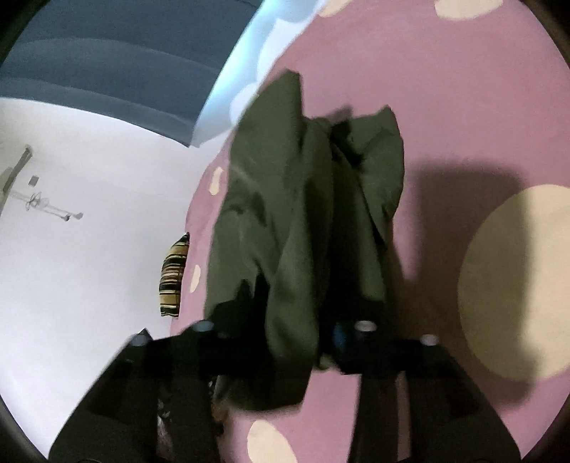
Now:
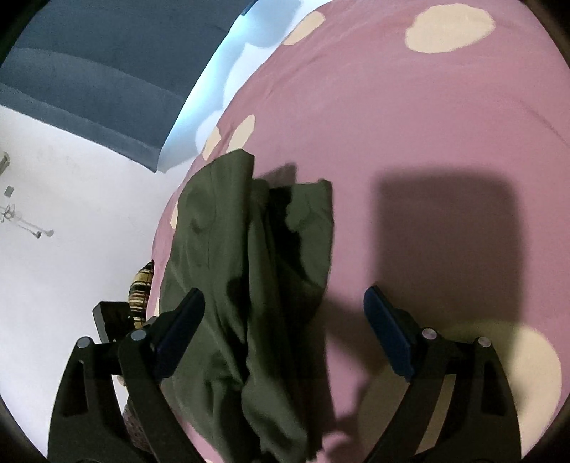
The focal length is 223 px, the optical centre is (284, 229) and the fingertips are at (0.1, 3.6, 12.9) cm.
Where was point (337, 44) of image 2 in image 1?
[376, 12]
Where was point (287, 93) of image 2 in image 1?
[333, 52]
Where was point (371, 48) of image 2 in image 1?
[408, 14]
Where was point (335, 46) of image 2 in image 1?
[374, 13]
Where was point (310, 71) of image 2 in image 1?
[353, 34]
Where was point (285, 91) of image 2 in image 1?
[330, 51]
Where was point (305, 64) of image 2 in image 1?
[346, 29]
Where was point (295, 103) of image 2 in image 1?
[343, 58]
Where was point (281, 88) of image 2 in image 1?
[325, 49]
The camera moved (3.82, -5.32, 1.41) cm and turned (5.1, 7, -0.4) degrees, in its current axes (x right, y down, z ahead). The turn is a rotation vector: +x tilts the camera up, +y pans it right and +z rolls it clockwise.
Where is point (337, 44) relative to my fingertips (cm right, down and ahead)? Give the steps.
Same point in image 1: (376, 12)
Lens distortion: too large to triangulate
Depth by eye ~ 17.9 cm
Right of the camera ~ 5.9 cm
Down from the camera ~ -20.6 cm
Offset = (right, down, depth) - fingertips = (5.9, -20.6, 17.9) - (0.1, 3.6, 12.9) = (5.8, -24.2, 5.0) cm
Between the fingers? no
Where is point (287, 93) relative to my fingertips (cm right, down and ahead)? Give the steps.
Same point in image 1: (333, 52)
Lens distortion: too large to triangulate
Depth by eye ~ 23.6 cm
Right of the camera ~ 0.4 cm
Down from the camera ~ -16.5 cm
Offset = (right, down, depth) - fingertips = (0.4, -16.5, 23.6) - (0.1, 3.6, 12.9) = (0.3, -20.1, 10.7) cm
Between the fingers? no
